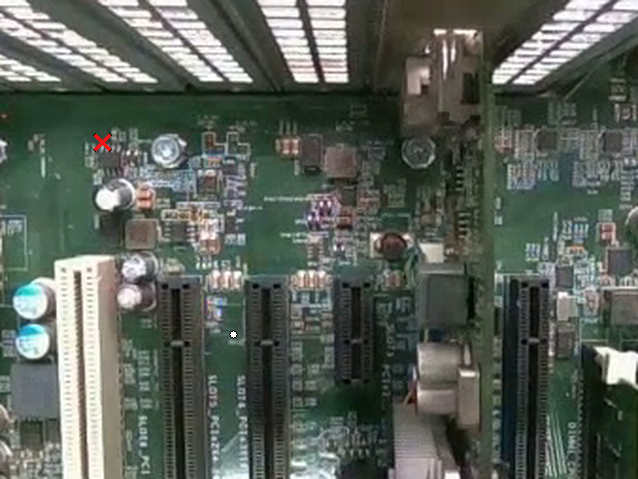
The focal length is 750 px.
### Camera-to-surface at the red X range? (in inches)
7.1 in.

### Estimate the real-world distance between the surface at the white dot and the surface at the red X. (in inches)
2.1 in.

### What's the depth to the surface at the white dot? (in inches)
7.1 in.

